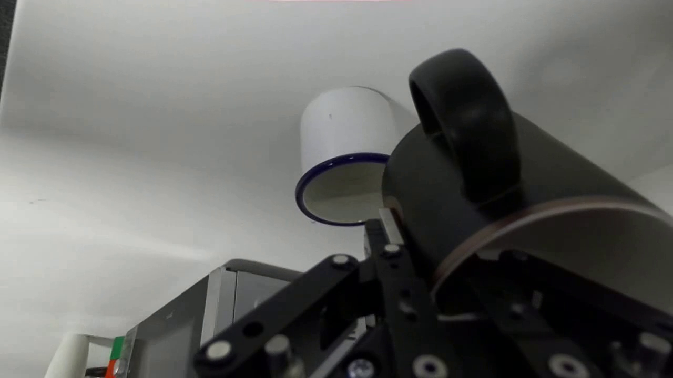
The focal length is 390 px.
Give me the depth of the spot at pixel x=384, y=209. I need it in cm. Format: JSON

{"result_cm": 16.5}

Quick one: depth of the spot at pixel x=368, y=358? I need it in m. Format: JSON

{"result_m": 0.086}

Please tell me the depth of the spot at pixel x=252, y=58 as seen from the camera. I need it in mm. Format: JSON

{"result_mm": 265}

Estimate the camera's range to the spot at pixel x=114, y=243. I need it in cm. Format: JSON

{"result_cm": 45.1}

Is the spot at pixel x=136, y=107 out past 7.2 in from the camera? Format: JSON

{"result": true}

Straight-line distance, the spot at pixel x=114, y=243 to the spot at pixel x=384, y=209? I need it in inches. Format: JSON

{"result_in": 16.0}

